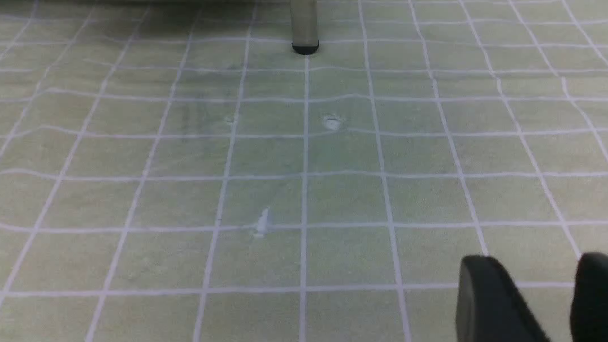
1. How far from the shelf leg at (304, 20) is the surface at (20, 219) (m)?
I'd say 0.233 meters.
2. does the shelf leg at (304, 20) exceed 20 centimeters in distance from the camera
Yep.
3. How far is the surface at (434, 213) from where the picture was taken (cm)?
Looks like 28.4 centimeters.
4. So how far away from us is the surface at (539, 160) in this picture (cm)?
I'd say 31.3 centimeters.
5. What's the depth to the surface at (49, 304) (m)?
Approximately 0.248 meters.
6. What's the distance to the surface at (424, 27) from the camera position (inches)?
Estimated at 17.3 inches.
